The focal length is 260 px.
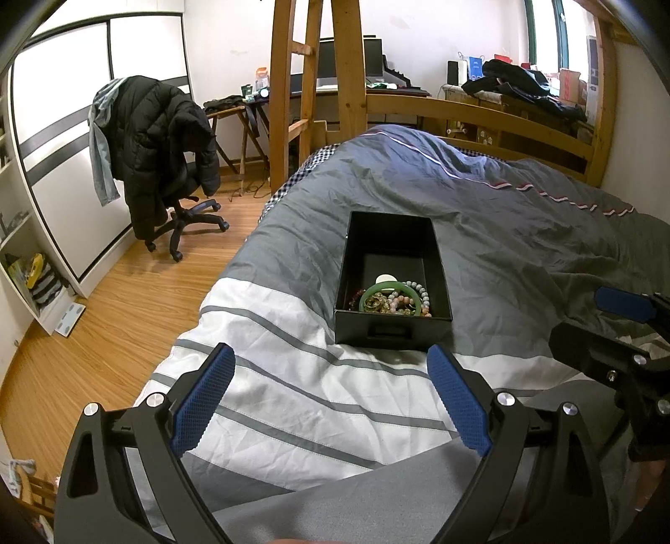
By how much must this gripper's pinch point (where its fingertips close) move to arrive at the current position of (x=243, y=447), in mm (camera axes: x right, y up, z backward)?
(-71, -101, -37)

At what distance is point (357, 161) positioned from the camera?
1.532ft

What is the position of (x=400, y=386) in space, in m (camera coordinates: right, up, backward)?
(0.067, -0.106, -0.232)

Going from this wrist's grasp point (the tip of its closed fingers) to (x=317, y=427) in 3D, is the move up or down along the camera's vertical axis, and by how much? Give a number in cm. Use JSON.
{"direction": "down", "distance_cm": 9.2}

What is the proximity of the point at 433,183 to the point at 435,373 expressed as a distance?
52.0 centimetres

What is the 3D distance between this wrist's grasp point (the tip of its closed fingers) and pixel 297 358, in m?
0.128

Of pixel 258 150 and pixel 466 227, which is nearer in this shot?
pixel 466 227

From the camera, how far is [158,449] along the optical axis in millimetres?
47

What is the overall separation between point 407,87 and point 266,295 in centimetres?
190.6

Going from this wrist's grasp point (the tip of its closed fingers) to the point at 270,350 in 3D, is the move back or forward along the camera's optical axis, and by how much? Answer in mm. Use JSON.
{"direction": "forward", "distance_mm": 105}

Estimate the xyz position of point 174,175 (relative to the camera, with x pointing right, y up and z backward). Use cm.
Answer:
(-78.1, 50.8, -103.4)

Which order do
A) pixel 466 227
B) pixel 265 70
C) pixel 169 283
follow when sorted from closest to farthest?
pixel 466 227 → pixel 169 283 → pixel 265 70

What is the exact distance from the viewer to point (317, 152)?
2.710 ft

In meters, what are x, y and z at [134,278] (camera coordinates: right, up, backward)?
(-1.193, -0.002, -1.224)

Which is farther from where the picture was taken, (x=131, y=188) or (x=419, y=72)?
(x=419, y=72)

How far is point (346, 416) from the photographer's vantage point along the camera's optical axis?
212 mm

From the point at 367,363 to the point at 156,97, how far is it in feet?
4.232

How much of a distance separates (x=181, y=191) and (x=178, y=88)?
55.3 cm

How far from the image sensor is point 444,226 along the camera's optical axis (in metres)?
0.411

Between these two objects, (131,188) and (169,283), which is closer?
(131,188)

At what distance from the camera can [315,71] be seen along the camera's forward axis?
2.120 ft

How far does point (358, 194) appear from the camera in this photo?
435 millimetres

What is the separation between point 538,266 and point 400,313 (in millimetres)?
231

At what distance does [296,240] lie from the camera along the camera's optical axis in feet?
1.144

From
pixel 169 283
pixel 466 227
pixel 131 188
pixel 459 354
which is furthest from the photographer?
pixel 169 283

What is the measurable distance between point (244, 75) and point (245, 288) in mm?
2316

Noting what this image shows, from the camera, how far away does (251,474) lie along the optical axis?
6.13 inches
